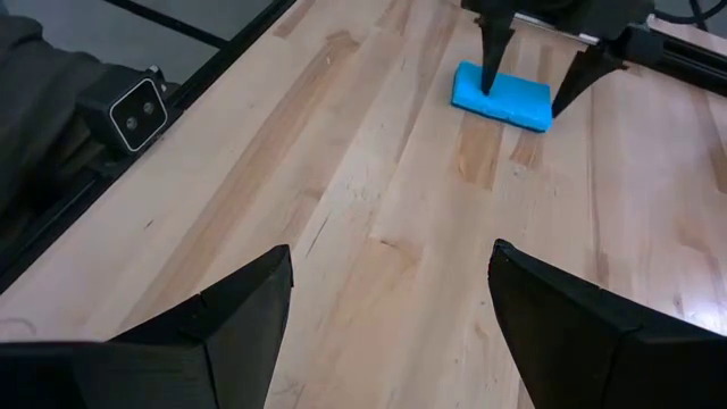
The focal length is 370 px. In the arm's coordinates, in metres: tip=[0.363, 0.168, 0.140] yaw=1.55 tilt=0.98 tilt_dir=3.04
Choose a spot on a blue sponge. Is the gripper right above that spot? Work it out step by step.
Blue sponge: at (516, 103)
Going straight down, the gripper lands at: (348, 369)
Offset right in the picture: about 0.166 m
Offset up in the picture: about 0.258 m
Picture right, in the arm's axes = (cos(yaw), sin(yaw)) = (cos(1.55), sin(1.55)) = (0.021, 1.000)
Picture up, in the arm's axes = (-sin(yaw), cos(yaw)) = (-1.000, 0.021)
Move = offset right * picture right + offset up * picture up = 0.166 * (0.021, 1.000) + 0.258 * (-1.000, 0.021) = (-0.255, 0.171) m
Target = tip + move = (0.363, 0.168) + (-0.255, 0.171) = (0.108, 0.339) m
Length of the move = sqrt((-0.255)^2 + 0.171^2) = 0.307 m
Lined up (within 0.02 m)? 0.307 >= 0.02, so no
